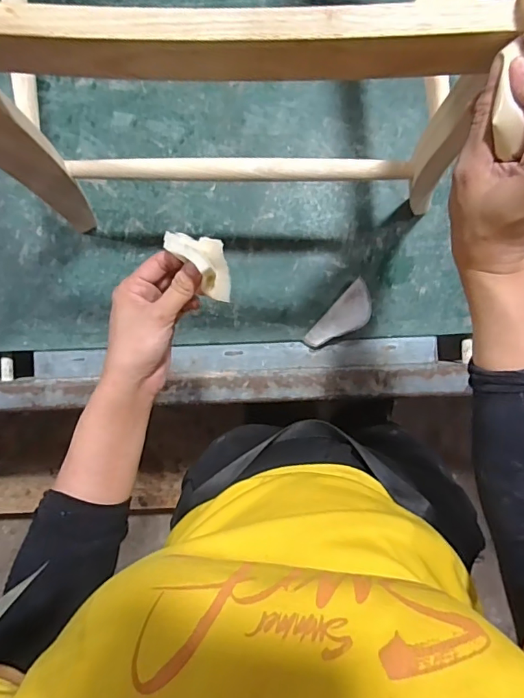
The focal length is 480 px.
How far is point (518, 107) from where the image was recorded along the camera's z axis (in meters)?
0.272

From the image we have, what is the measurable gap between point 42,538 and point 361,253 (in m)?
0.535

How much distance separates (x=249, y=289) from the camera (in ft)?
2.290

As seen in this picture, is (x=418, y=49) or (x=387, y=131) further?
(x=387, y=131)

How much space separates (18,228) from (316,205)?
440 mm

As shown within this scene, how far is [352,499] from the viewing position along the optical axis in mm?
383

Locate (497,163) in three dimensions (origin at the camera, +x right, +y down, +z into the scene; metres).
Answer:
(0.146, -0.115, 0.295)

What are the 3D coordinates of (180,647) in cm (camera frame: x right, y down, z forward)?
(-3.7, 13.4, 21.4)

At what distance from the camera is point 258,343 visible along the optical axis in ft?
2.294

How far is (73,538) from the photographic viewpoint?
0.390 m

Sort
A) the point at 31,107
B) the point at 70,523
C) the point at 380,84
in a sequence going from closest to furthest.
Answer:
the point at 70,523
the point at 31,107
the point at 380,84

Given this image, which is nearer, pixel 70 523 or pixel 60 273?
pixel 70 523

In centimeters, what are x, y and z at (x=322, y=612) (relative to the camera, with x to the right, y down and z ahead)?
(2.9, 12.6, 22.7)

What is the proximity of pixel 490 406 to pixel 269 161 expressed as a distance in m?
0.350

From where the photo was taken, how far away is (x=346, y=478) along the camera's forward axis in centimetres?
42.0

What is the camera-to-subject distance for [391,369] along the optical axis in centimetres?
69.5

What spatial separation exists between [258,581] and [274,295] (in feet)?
1.621

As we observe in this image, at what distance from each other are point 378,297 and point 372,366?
101 millimetres

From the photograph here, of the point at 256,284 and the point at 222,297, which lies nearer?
the point at 222,297

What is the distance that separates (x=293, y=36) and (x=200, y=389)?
1.653 feet

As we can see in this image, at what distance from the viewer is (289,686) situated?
0.666 feet

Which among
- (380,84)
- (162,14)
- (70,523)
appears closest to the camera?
(162,14)

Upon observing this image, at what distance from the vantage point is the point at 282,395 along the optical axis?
70.4 centimetres
